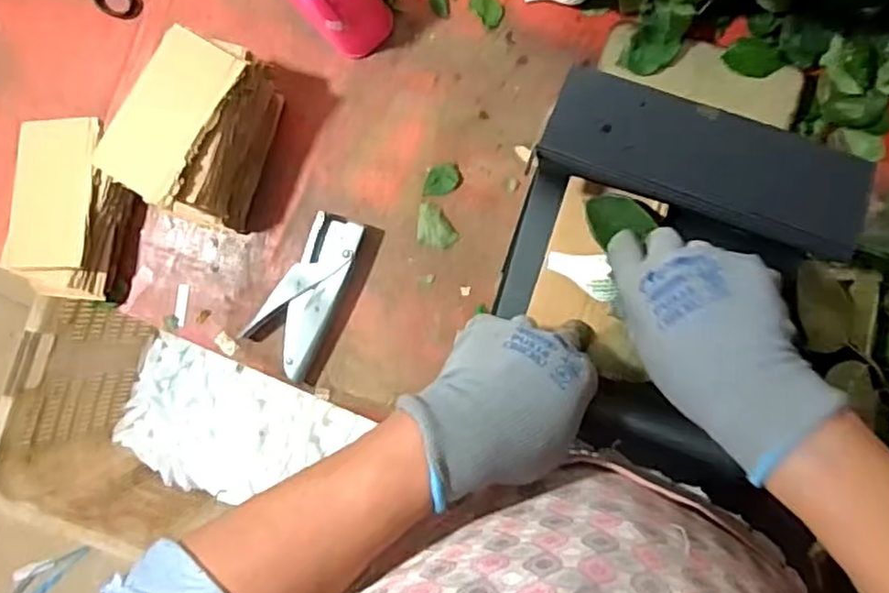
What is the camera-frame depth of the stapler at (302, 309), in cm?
62.1
